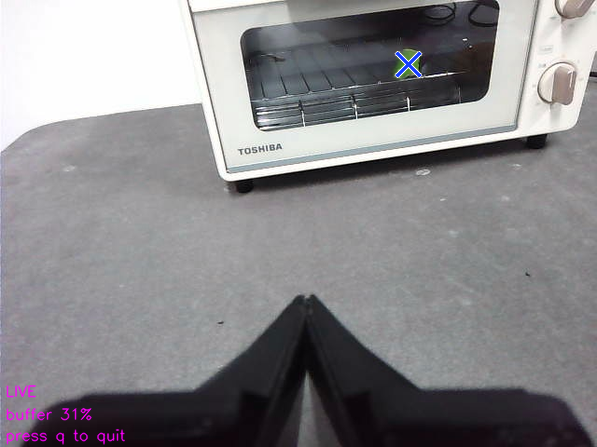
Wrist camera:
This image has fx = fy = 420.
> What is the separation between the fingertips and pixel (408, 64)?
324 mm
